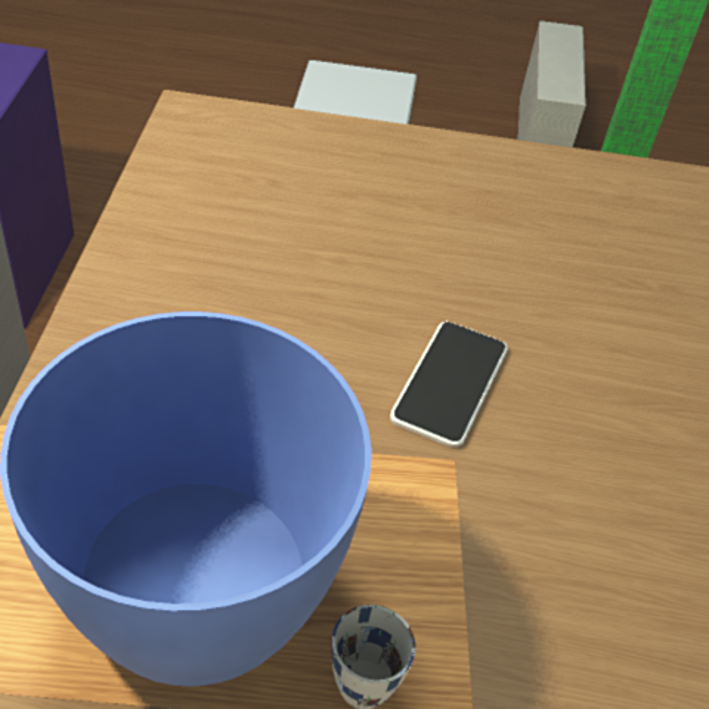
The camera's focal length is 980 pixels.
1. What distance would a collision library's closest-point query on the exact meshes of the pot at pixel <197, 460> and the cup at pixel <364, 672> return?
18 mm
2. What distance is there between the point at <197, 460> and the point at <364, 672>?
231 mm
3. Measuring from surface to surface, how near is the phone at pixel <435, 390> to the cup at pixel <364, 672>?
228 mm
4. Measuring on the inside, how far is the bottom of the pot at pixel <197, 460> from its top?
183 mm
